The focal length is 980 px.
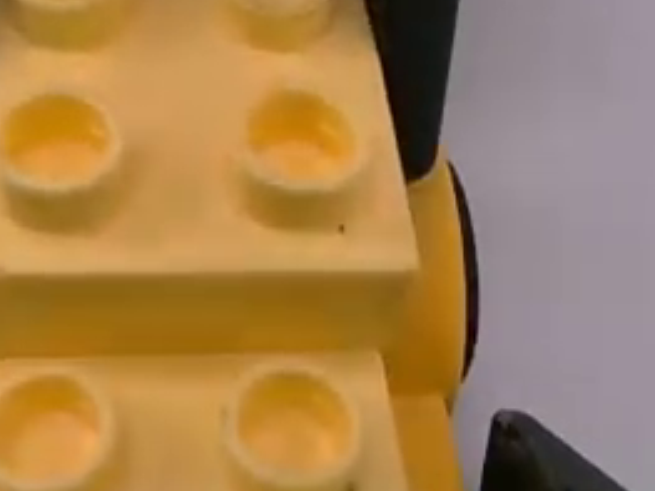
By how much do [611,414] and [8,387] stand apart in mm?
77

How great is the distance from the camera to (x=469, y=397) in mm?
120

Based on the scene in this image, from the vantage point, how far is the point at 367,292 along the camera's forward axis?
0.230 ft

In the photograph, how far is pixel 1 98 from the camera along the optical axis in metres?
0.072

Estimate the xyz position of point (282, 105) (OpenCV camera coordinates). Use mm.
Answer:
(-3, -11, 74)

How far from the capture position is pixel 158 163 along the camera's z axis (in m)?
0.071

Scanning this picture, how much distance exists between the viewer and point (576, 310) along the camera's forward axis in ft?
0.423

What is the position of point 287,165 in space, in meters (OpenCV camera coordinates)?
(-0.003, -0.006, 0.074)

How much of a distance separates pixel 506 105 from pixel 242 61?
7.9 centimetres

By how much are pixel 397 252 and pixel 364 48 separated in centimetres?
1.8

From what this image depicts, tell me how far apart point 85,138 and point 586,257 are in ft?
0.265

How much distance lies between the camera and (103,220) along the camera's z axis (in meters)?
0.068

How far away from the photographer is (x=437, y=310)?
0.298 ft

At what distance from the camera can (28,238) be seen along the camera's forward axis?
67mm

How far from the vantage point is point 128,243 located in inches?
2.65

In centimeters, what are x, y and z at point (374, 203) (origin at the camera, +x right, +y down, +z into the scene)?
(0.3, -0.3, 7.1)
